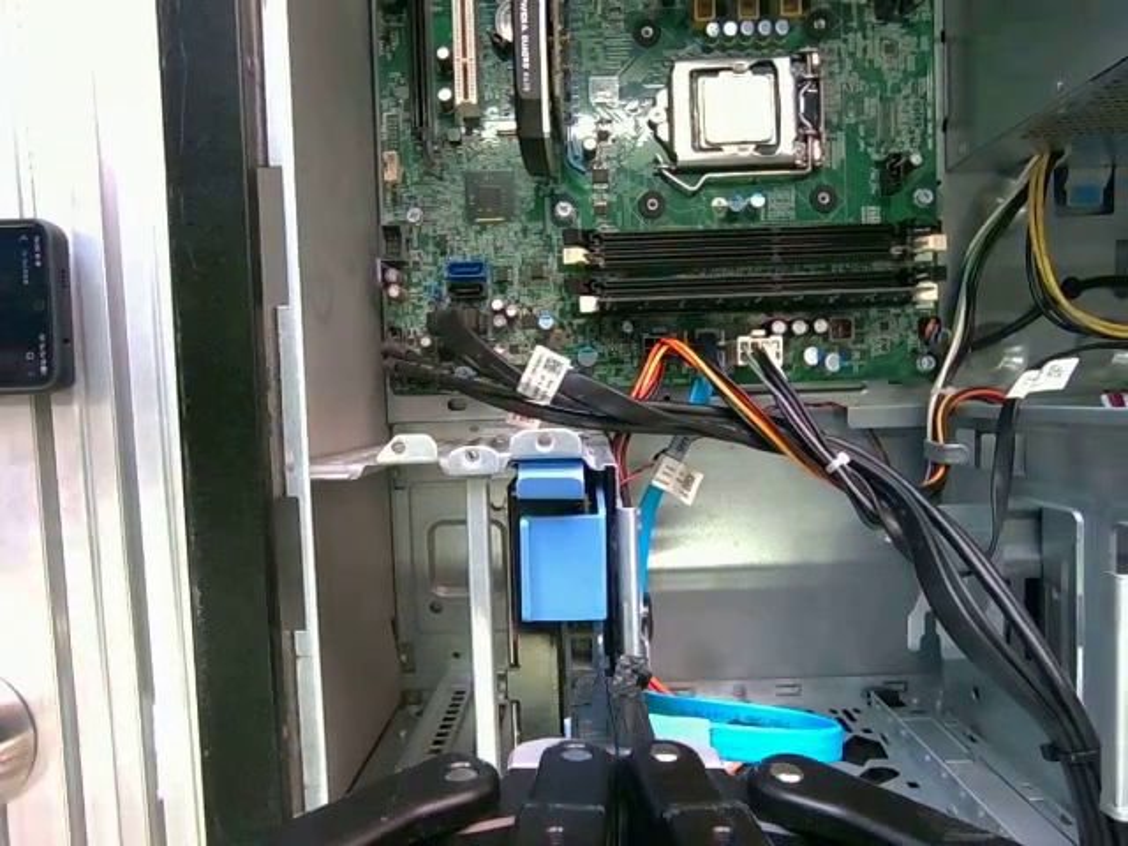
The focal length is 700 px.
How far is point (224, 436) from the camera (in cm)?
15.4
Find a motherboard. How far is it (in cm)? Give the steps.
Location: (617, 175)
Endpoints: (381, 192), (936, 192)
Size in pixels = 936 - 381 = 555 px
Real size: about 24.3 cm
Depth = focal length * real size / size in pixels = 700 * 24.3 / 555 = 30.6 cm
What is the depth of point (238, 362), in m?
0.15
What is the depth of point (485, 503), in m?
0.17
